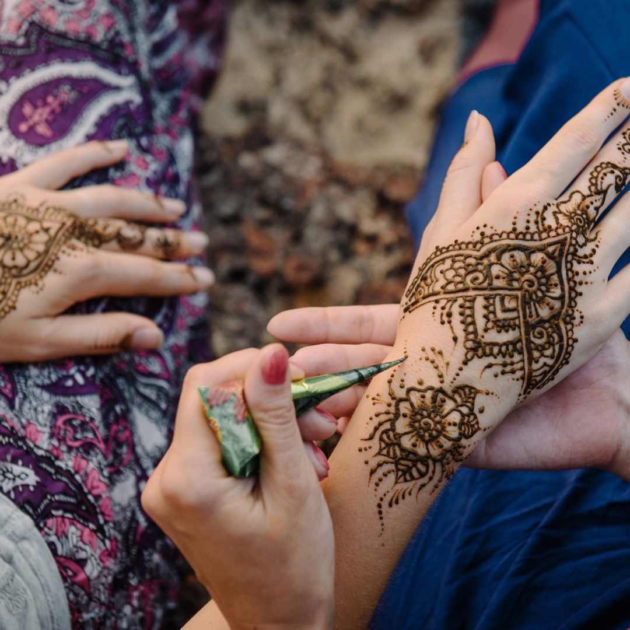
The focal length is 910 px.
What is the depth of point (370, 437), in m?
0.516
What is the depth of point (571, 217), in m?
0.518
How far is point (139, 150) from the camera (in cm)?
65.8
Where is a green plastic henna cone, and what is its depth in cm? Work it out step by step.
Location: (242, 423)
Edge pixels: (216, 434), (405, 356)
Size in pixels = √((405 − 216)² + (434 − 356)²) = 204 px
True size ≈ 10.0 cm
Distance = focal length × true size / size in pixels = 910 × 10.0 / 204 = 44.6 cm
